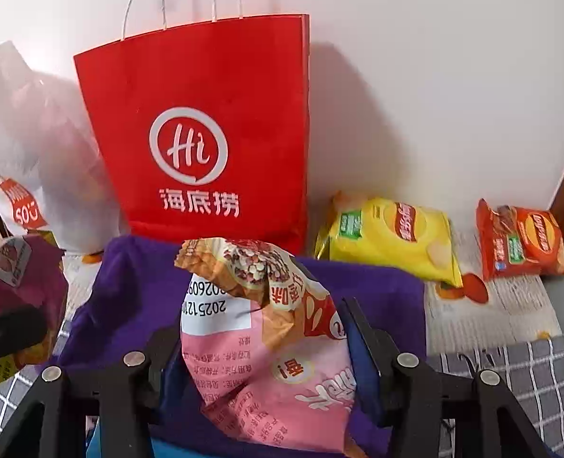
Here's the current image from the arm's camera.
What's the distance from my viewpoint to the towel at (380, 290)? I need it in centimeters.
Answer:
About 29.4 cm from the camera.
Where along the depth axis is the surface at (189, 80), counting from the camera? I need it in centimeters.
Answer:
21.6 cm from the camera.
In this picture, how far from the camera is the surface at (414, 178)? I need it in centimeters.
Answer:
About 37.8 cm from the camera.
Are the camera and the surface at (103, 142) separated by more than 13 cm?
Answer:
Yes.
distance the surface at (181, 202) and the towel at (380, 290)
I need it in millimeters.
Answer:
Somewhere around 234 mm.
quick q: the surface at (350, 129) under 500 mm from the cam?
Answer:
Yes.
